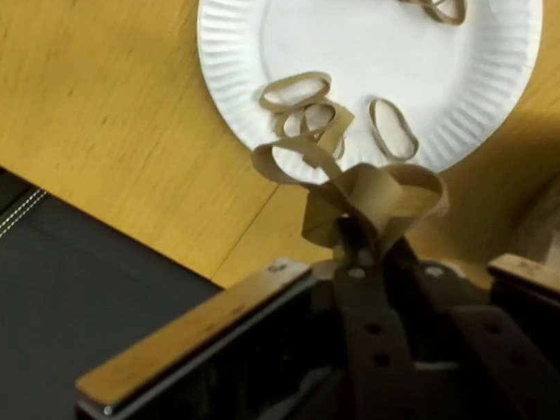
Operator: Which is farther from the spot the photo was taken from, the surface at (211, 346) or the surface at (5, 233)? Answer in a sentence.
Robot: The more distant is the surface at (5, 233).
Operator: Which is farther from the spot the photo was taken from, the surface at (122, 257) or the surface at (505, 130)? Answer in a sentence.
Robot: The more distant is the surface at (122, 257).
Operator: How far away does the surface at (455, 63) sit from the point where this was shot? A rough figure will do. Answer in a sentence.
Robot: The surface at (455, 63) sits about 347 millimeters away.
